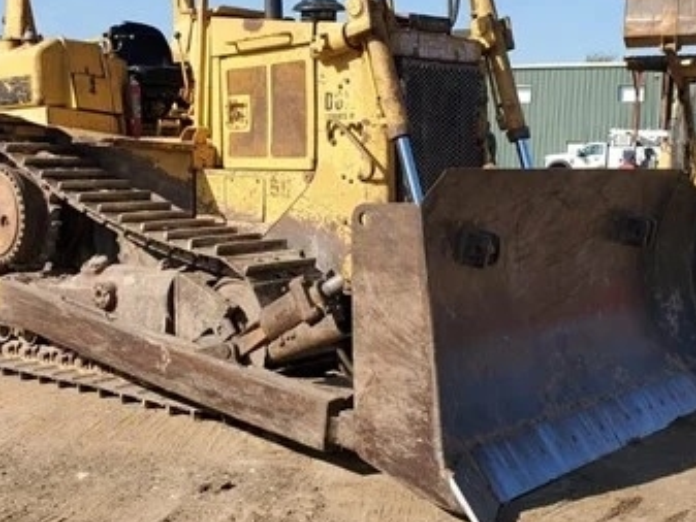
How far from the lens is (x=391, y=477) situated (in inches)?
158

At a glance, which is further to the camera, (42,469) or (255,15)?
(255,15)

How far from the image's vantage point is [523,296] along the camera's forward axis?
475 cm

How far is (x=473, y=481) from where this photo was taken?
3884 millimetres

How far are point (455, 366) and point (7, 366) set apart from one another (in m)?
3.23

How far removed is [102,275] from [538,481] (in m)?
2.85

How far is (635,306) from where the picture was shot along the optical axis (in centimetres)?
558

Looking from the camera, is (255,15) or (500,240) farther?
(255,15)

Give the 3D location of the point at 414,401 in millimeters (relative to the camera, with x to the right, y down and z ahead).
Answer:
(251, 539, 3826)

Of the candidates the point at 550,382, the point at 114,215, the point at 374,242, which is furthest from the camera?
the point at 114,215

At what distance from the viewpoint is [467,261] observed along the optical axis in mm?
4300

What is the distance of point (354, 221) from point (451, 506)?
116cm

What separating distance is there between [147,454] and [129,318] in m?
1.04

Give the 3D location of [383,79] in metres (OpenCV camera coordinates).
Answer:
(0.18, -0.93, 5.08)

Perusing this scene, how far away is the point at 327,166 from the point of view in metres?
5.59

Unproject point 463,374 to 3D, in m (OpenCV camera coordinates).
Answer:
(0.49, 0.48, 4.23)

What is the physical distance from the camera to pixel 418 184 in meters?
4.83

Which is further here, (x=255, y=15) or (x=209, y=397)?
(x=255, y=15)

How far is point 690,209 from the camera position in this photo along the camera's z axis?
599cm

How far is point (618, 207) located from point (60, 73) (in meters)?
3.71

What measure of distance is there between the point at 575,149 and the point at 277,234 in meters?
23.8

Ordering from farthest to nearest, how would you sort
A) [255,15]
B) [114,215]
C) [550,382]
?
[255,15] > [114,215] > [550,382]

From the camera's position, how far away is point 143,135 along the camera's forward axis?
6.96 metres
